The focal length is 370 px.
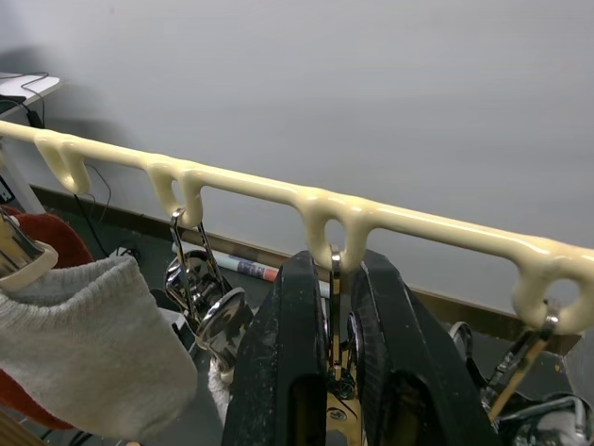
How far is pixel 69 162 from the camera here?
0.120 m

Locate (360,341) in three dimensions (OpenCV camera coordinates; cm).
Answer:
(1.3, 2.4, 7.5)

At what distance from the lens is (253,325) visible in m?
0.073

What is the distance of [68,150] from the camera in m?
0.117

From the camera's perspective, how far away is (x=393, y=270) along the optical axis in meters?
0.081

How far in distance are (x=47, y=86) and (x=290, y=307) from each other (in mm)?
1065

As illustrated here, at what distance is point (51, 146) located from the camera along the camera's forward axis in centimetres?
11.7

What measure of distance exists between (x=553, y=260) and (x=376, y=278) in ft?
0.126

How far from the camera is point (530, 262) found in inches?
3.12

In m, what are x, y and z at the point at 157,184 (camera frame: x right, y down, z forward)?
(-0.045, -0.012, 0.118)

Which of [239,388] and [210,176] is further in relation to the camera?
[210,176]

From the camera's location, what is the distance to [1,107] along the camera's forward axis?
0.834 metres

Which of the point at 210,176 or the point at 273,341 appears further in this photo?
the point at 210,176

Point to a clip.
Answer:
(333, 307)

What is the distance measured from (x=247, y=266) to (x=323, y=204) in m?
1.024

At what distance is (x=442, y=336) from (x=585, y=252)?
41 mm

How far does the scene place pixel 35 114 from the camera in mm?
853
